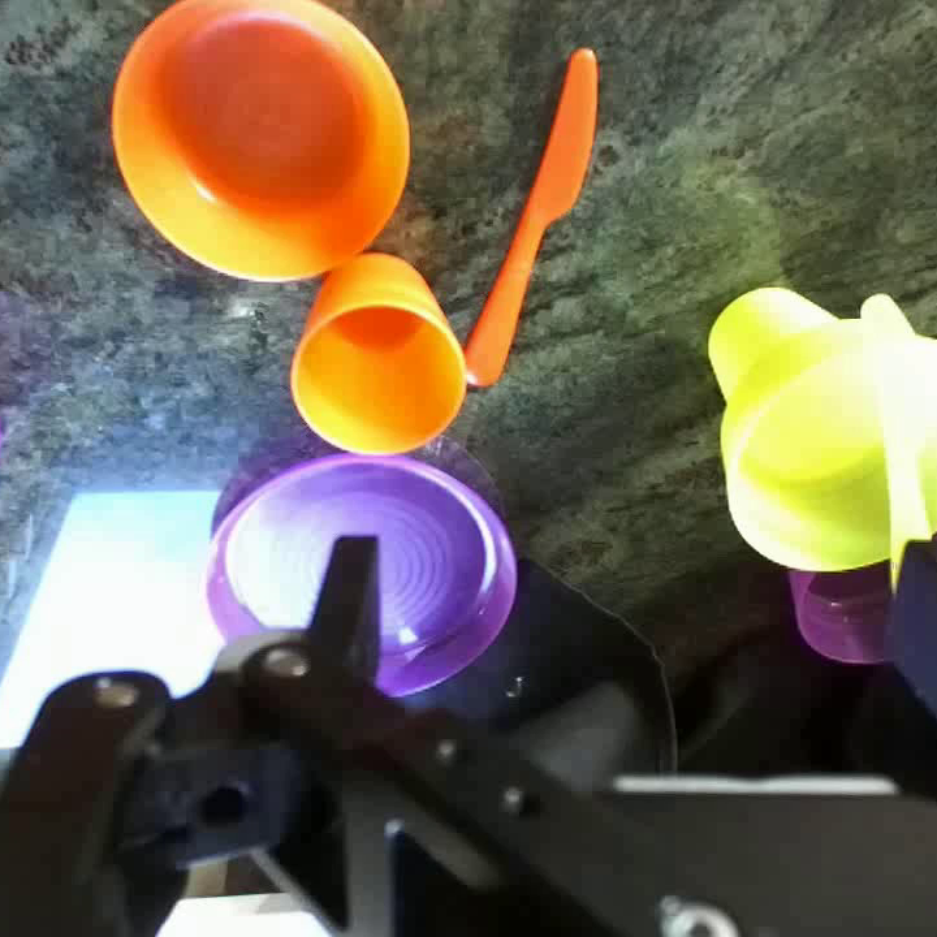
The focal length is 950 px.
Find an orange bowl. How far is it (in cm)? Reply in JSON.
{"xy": [258, 108], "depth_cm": 42.7}
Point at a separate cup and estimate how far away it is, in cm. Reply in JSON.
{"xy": [842, 600], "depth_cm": 59.5}
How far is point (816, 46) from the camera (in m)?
0.441
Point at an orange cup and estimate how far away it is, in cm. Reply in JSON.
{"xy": [379, 388], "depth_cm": 46.5}
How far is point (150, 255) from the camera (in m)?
0.464
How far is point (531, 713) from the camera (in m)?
0.651
